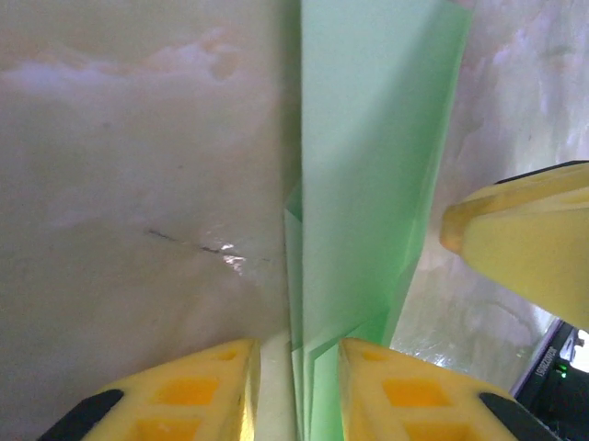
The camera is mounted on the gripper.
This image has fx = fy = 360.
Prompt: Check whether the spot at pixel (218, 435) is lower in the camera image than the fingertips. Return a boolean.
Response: True

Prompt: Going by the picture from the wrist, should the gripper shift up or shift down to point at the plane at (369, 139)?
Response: Up

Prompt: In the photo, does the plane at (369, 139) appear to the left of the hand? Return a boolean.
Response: False

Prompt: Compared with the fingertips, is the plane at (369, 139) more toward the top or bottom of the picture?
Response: Top

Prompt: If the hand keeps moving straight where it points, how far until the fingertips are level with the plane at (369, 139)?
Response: 43 mm

